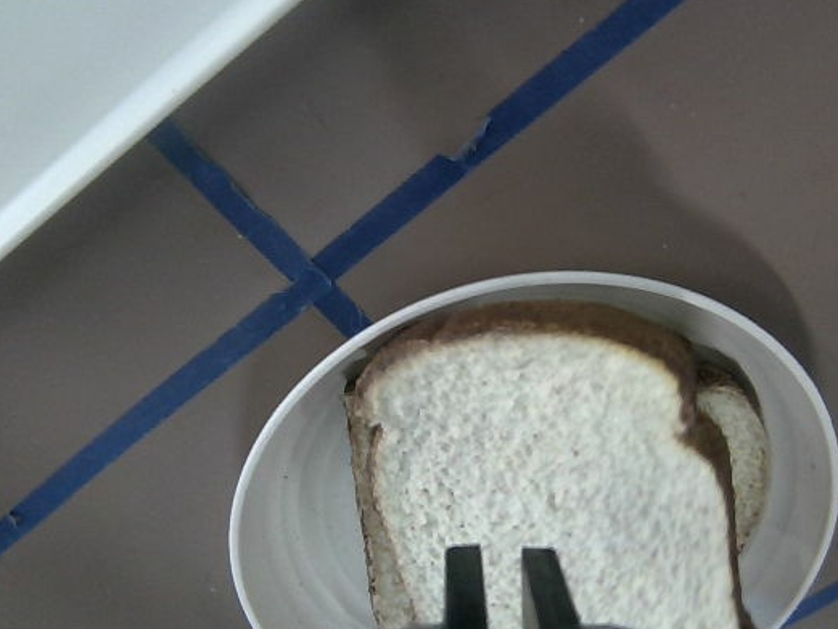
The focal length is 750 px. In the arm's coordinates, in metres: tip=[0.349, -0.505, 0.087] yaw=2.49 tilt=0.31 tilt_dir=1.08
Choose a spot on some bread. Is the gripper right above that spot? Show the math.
Bread: at (515, 425)
Going straight down, the gripper lands at: (477, 453)
Gap right in the image ≈ 0.010 m
Gap up in the image ≈ 0.008 m
Image right, in the arm's axes = (cos(yaw), sin(yaw)) = (cos(2.49), sin(2.49)) = (-0.795, 0.606)
Image up, in the arm's axes = (-sin(yaw), cos(yaw)) = (-0.606, -0.795)
Move = gap right * image right + gap up * image up = 0.010 * (-0.795, 0.606) + 0.008 * (-0.606, -0.795) = (-0.013, 0.000) m
Target = tip + move = (0.349, -0.505) + (-0.013, 0.000) = (0.336, -0.505) m
Length of the move = sqrt((-0.013)^2 + 0.000^2) = 0.013 m
Lined up (within 0.02 m)? 0.013 < 0.02, so yes
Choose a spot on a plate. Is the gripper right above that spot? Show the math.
Plate: at (298, 542)
Going straight down, the gripper lands at: (477, 453)
Gap right in the image ≈ -0.059 m
Gap up in the image ≈ -0.050 m
Image right, in the arm's axes = (cos(yaw), sin(yaw)) = (cos(2.49), sin(2.49)) = (-0.795, 0.606)
Image up, in the arm's axes = (-sin(yaw), cos(yaw)) = (-0.606, -0.795)
Move = gap right * image right + gap up * image up = -0.059 * (-0.795, 0.606) + (-0.050) * (-0.606, -0.795) = (0.077, 0.004) m
Target = tip + move = (0.349, -0.505) + (0.077, 0.004) = (0.426, -0.501) m
Length of the move = sqrt(0.077^2 + 0.004^2) = 0.077 m
Lined up (within 0.02 m)? 0.077 >= 0.02, so no
